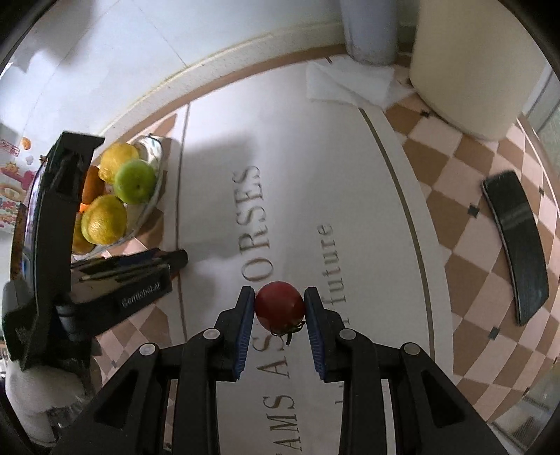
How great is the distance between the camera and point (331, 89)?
20.4cm

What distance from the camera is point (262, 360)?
16.6 centimetres

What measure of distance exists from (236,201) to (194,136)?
0.432 feet

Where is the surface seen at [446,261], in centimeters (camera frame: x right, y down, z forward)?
(14.4, 2.0, 14.3)

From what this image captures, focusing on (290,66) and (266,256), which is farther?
(290,66)

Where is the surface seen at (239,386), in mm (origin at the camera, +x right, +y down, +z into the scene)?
(-36, 138, 165)

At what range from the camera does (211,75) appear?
269 mm

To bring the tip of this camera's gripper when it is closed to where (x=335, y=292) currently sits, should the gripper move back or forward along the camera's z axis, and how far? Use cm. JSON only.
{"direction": "forward", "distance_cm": 3.6}

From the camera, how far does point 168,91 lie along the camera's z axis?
0.903ft

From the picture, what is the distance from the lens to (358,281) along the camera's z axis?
0.162 m

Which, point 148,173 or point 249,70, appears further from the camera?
point 249,70

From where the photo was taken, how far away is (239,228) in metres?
0.201

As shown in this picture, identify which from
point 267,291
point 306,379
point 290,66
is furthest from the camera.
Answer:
point 290,66

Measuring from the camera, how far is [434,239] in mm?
151

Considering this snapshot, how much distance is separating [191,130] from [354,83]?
221 millimetres

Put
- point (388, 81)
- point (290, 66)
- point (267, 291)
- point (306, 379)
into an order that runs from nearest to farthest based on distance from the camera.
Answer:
point (267, 291)
point (306, 379)
point (388, 81)
point (290, 66)

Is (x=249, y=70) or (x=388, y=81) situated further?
(x=249, y=70)

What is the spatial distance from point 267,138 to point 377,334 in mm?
218

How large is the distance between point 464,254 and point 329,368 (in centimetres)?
17.0

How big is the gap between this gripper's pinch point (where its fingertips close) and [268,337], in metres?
0.063

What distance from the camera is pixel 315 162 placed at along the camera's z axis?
0.196 meters

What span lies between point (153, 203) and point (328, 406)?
0.891ft

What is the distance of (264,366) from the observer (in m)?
0.165

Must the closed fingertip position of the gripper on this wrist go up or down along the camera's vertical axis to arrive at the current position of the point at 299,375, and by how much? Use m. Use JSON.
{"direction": "down", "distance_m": 0.079}

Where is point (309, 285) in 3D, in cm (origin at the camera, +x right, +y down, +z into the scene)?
(2.5, 3.8, 17.2)

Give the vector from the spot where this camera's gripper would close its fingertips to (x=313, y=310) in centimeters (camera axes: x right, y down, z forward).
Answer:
(1.5, -0.4, -3.6)

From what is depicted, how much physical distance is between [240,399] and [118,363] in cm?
20.3
